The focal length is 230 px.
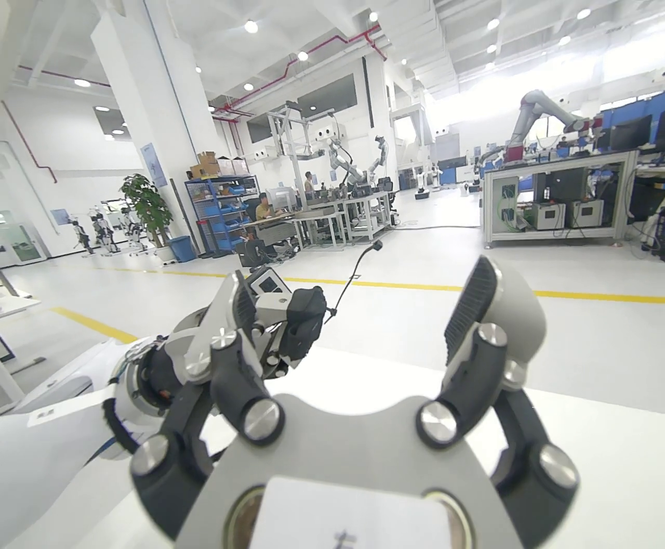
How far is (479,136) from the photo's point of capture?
5.963 metres

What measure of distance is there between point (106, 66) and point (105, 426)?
21.090 ft

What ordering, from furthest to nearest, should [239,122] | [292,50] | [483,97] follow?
[239,122] → [483,97] → [292,50]

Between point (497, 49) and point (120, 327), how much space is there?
28.709 feet

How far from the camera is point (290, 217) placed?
4.252 meters

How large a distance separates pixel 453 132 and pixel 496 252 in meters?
4.910

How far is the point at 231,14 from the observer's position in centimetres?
439.3

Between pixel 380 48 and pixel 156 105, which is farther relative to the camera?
pixel 380 48

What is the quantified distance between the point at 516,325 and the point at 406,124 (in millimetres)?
7593

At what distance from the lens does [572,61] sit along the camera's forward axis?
4964mm

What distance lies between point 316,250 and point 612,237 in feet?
12.766

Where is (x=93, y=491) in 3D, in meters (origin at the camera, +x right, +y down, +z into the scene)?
(-0.456, 0.411, 0.398)

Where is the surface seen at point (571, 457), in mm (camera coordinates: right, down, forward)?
(301, 276, 316)

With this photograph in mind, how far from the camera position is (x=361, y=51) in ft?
18.396

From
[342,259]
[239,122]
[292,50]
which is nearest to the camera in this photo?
[342,259]

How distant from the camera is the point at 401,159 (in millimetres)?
6738

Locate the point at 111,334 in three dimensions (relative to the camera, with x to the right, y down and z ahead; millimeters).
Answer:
(-2461, 793, 2361)

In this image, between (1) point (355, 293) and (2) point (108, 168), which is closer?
(1) point (355, 293)

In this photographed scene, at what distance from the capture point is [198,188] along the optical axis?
4.497m

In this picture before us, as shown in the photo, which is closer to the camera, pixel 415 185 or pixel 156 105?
pixel 156 105

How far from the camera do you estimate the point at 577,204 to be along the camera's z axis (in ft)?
8.035

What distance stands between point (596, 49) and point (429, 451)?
320.22 inches

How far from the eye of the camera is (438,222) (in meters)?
4.600
